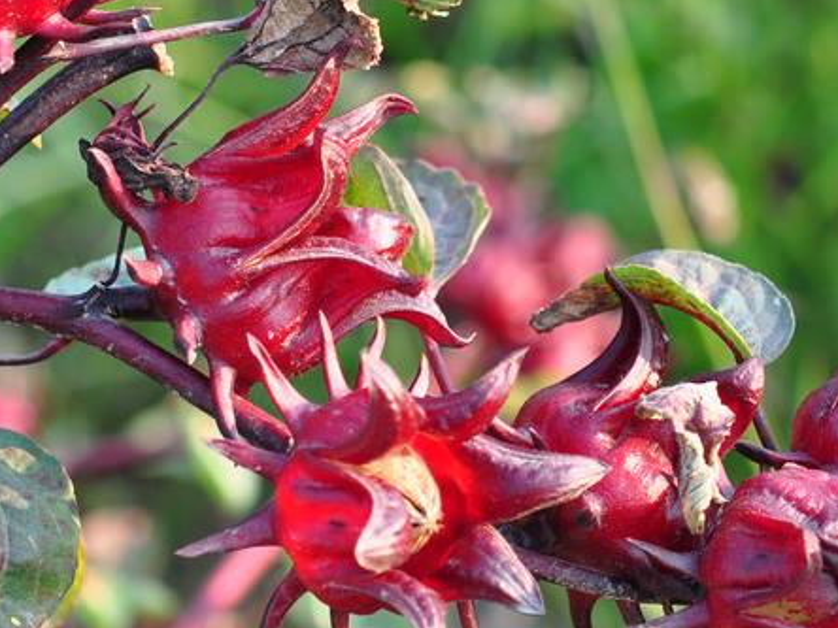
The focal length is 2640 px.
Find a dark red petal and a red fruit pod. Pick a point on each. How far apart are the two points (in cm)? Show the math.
Dark red petal: at (518, 478), depth ≈ 31.4 cm
Red fruit pod: at (397, 500), depth ≈ 31.0 cm
Difference in the image plane ≈ 1.5 cm
Depth difference = 31.4 − 31.0 = 0.4 cm
Distance = √(difference in the image plane² + depth difference²) = √(1.5² + 0.4²) = 1.6 cm
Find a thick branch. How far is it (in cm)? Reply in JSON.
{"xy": [100, 338], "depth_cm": 33.6}
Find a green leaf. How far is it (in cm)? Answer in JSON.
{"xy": [693, 297], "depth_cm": 36.3}
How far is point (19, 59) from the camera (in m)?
0.337
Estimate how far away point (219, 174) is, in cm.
34.0
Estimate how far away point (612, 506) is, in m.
0.335
